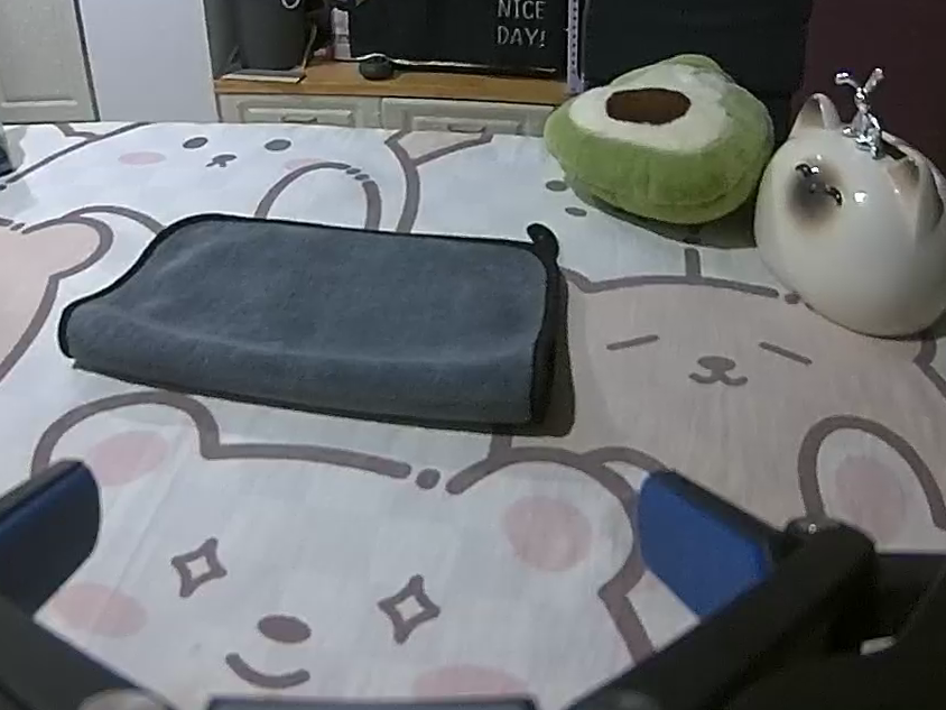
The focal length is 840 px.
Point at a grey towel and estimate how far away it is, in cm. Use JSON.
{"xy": [355, 322], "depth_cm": 51.8}
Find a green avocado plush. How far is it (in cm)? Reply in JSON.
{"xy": [673, 145], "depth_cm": 56.5}
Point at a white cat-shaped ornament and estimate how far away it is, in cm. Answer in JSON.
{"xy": [860, 226], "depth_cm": 46.7}
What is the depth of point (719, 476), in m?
0.41
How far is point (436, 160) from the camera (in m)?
0.73
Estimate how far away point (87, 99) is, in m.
2.58
